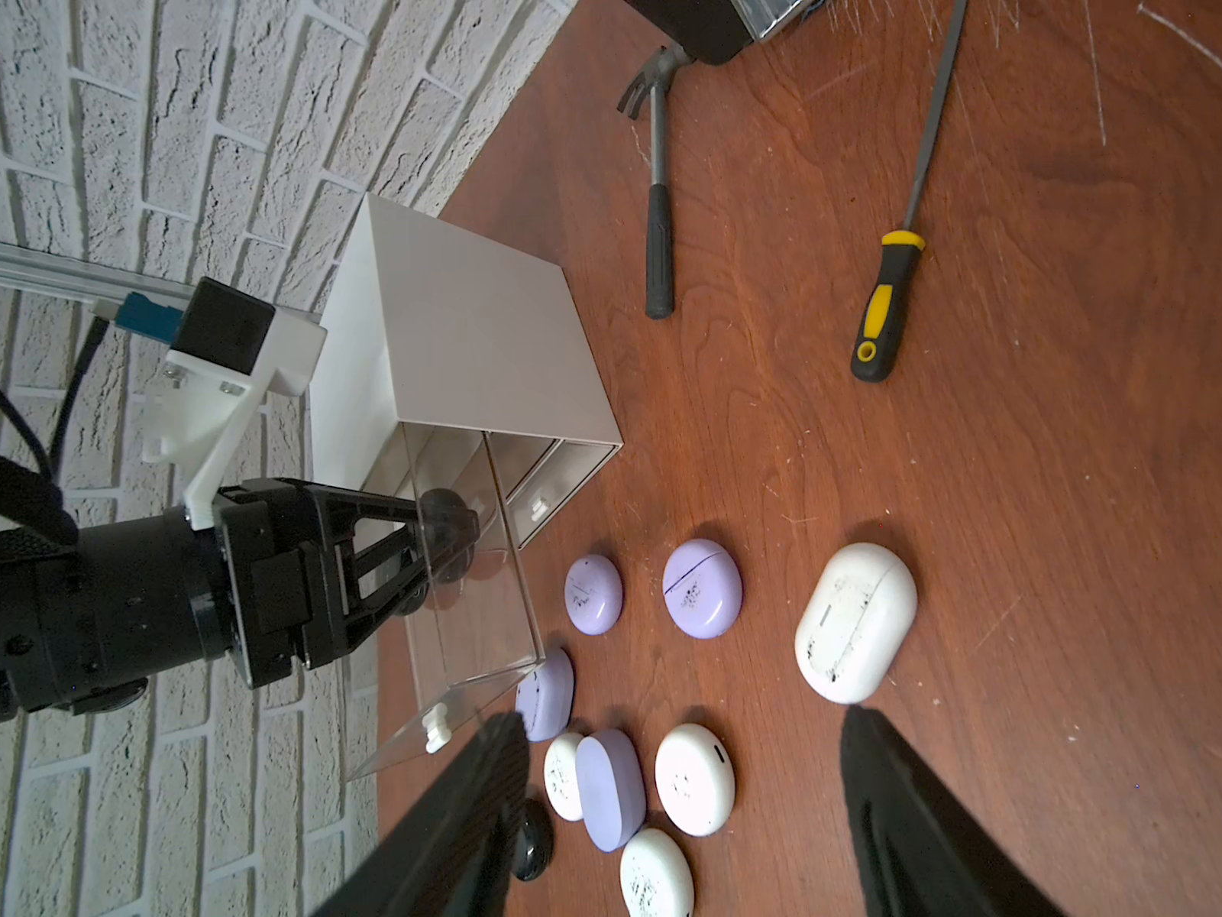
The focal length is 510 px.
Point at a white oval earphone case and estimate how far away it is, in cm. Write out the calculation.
Location: (855, 622)
Edge pixels: (819, 693), (891, 551)
Size in pixels = √((891 − 819)² + (693 − 551)²) = 159 px
Real size ≈ 6.5 cm
Depth = focal length × real size ÷ size in pixels = 510 × 6.5 ÷ 159 = 20.8 cm
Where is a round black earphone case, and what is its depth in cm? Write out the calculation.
Location: (451, 508)
Edge pixels: (445, 488), (457, 581)
Size in pixels = √((457 − 445)² + (581 − 488)²) = 94 px
Real size ≈ 4.8 cm
Depth = focal length × real size ÷ size in pixels = 510 × 4.8 ÷ 94 = 26.0 cm
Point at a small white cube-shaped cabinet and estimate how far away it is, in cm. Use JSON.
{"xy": [471, 341], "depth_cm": 32.1}
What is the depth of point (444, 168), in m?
0.607
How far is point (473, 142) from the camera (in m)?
0.585
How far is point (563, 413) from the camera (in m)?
0.336
